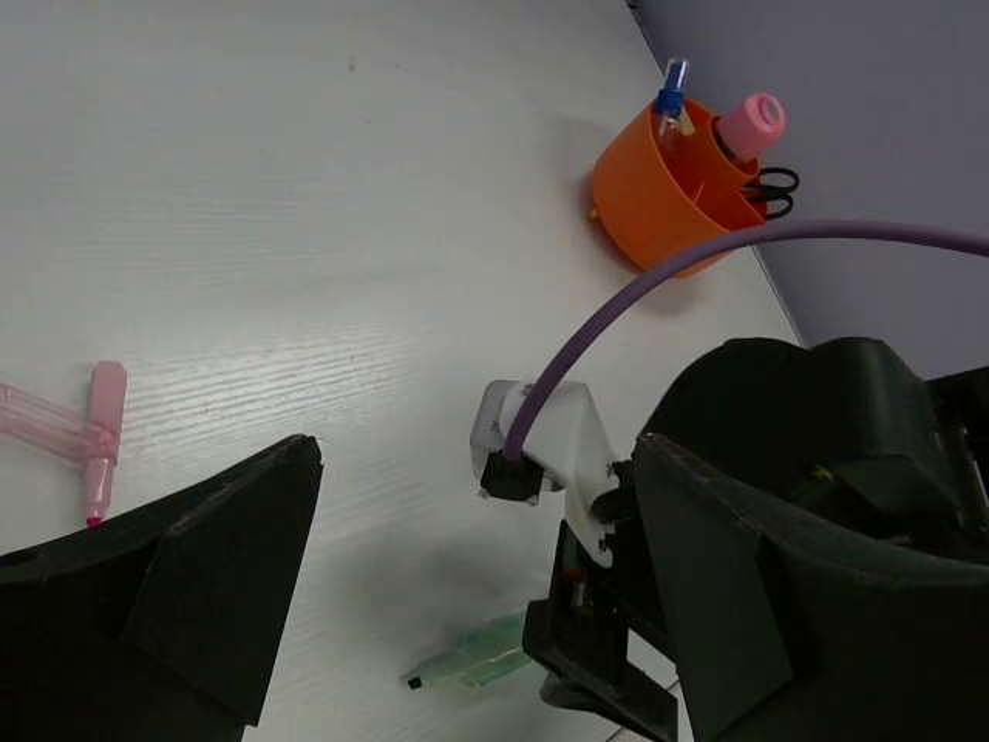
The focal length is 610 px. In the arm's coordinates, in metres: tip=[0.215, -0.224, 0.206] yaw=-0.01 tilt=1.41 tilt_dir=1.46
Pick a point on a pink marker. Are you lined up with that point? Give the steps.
Pink marker: at (108, 385)
Going straight down, the gripper lands at: (274, 575)
Gap right in the picture ≈ -0.092 m
Gap up in the picture ≈ 0.072 m
Picture right, in the arm's axes = (cos(yaw), sin(yaw)) = (cos(-0.01), sin(-0.01)) = (1.000, -0.010)
Picture up, in the arm's axes = (-sin(yaw), cos(yaw)) = (0.010, 1.000)
Move = gap right × picture right + gap up × picture up = -0.092 × (1.000, -0.010) + 0.072 × (0.010, 1.000) = (-0.091, 0.073) m
New position = tip + move = (0.215, -0.224) + (-0.091, 0.073) = (0.124, -0.151) m
Length of the move = √((-0.091)² + 0.073²) = 0.117 m
Lined up (within 0.02 m)? 0.117 ≥ 0.02, so no
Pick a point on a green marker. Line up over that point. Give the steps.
Green marker: at (489, 653)
Going straight down, the gripper lands at: (274, 575)
Gap right in the picture ≈ 0.123 m
Gap up in the picture ≈ -0.032 m
Picture right, in the arm's axes = (cos(yaw), sin(yaw)) = (cos(-0.01), sin(-0.01)) = (1.000, -0.010)
Picture up, in the arm's axes = (-sin(yaw), cos(yaw)) = (0.010, 1.000)
Move = gap right × picture right + gap up × picture up = 0.123 × (1.000, -0.010) + (-0.032) × (0.010, 1.000) = (0.123, -0.033) m
New position = tip + move = (0.215, -0.224) + (0.123, -0.033) = (0.338, -0.257) m
Length of the move = √(0.123² + (-0.033)²) = 0.127 m
Already lined up (within 0.02 m)? 0.127 ≥ 0.02, so no
